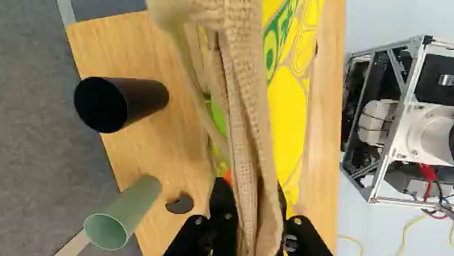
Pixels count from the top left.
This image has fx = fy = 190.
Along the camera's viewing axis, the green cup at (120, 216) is 37.8cm out.
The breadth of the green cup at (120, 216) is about 7.7cm.
